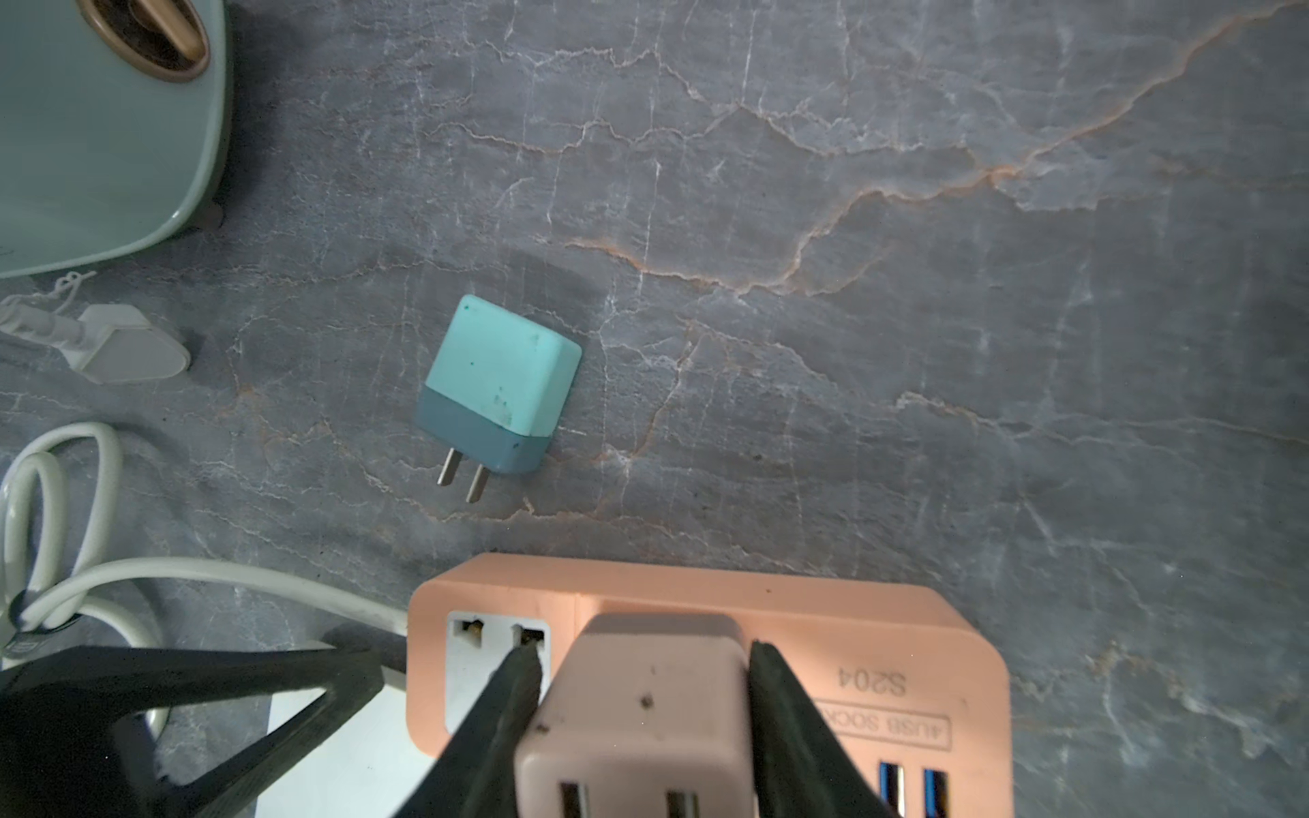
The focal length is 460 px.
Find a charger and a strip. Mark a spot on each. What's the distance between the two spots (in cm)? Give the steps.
Charger: pixel (638, 716), depth ≈ 7.8 cm
Strip: pixel (851, 623), depth ≈ 11.0 cm
Offset across the image ≈ 5.1 cm
Depth offset = 11.0 - 7.8 = 3.2 cm
Distance = sqrt(offset across the image^2 + depth offset^2) = sqrt(5.1^2 + 3.2^2) = 6.0 cm
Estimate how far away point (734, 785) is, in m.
0.07
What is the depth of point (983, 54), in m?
0.14
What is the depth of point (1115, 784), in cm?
11.9
